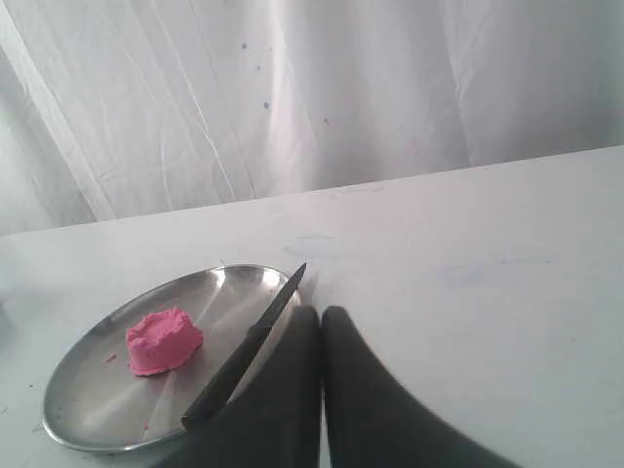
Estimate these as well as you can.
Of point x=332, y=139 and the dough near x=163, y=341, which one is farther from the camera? Point x=332, y=139.
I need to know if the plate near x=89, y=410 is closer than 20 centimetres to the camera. No.
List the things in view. A round metal tray, a pink lump, a dark pointed knife-like tool, a white table, a pale curtain-like backdrop and the dark gripper.
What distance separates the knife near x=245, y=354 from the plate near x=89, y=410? 14.9 centimetres.
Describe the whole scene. A shiny round metal tray sits on the left of a white surface, holding a pink lump with a dark, pointed tool lying across its right side. The rest of the surface is mostly empty, with a pale sheet hanging behind it. The dark gripper reaches in from the bottom of the view.
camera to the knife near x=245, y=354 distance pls 41.9 centimetres.
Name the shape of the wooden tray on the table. It's round, and metal rather than wooden.
